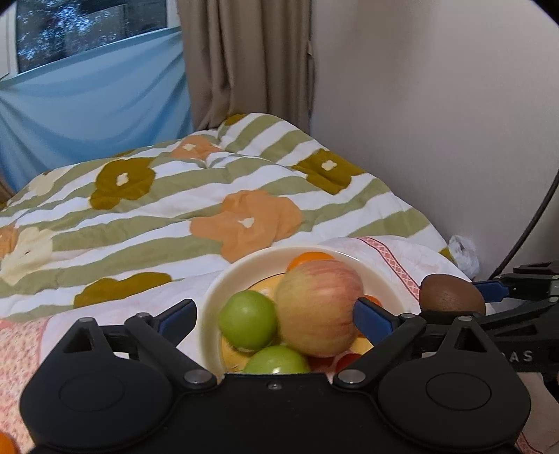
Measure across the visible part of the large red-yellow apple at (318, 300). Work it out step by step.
Real size ~ 6.7 cm
Opposite edges: (318, 260), (318, 357)
Size in pixels = 357 - 260 = 97 px
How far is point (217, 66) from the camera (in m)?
0.881
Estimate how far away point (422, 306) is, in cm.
17.1
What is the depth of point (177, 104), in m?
1.155
